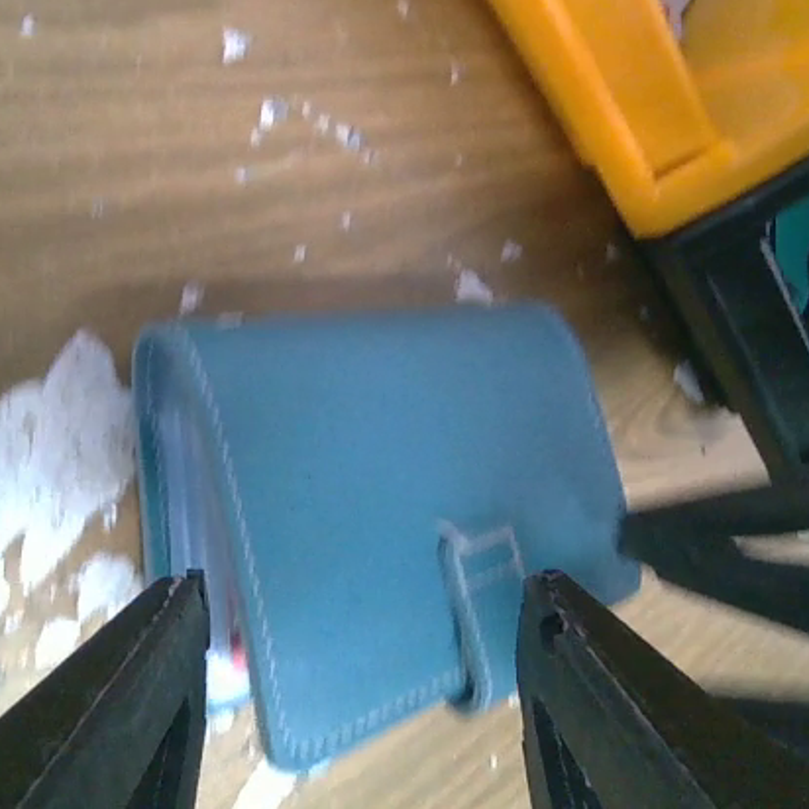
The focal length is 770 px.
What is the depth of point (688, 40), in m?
0.237
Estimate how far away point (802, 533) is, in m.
0.142
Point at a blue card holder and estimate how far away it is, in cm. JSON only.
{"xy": [366, 476], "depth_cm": 13.8}
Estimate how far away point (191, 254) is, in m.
0.150
